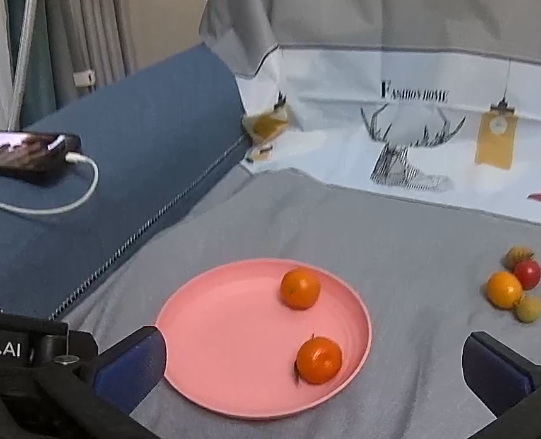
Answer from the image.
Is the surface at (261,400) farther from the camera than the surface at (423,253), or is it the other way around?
The surface at (423,253).
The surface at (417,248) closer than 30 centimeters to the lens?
No.
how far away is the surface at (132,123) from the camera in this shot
Approx. 54.6 centimeters.
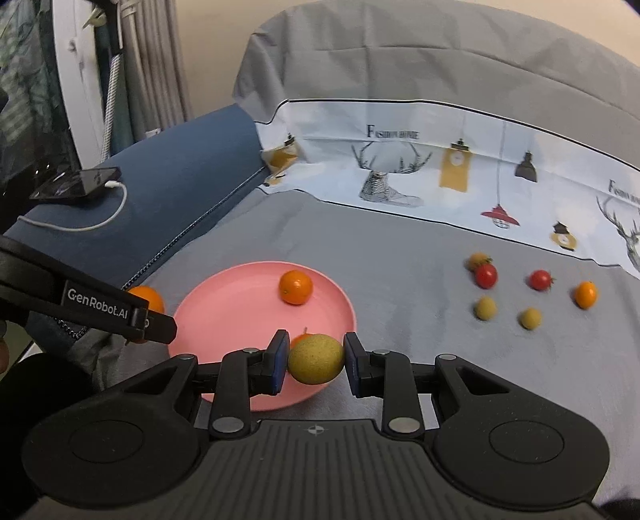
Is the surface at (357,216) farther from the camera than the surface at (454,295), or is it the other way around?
The surface at (357,216).
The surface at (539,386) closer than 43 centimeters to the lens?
Yes.
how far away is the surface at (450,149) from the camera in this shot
Approx. 52.9 centimeters.
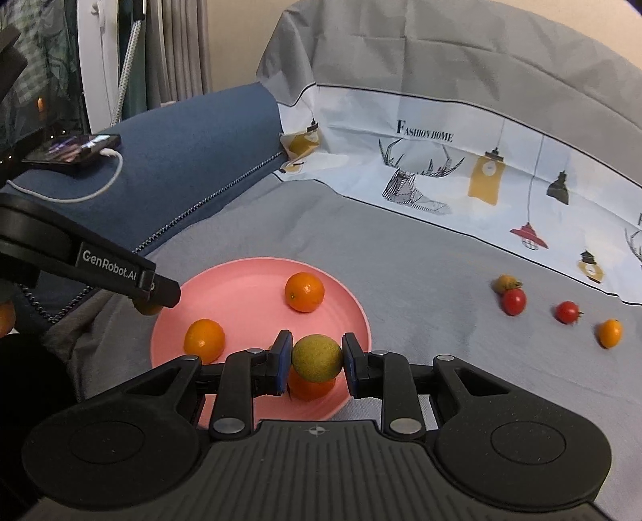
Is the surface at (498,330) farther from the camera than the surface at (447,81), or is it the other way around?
The surface at (447,81).
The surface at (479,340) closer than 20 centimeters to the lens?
No.
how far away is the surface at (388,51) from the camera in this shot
Approx. 46.1 centimeters.
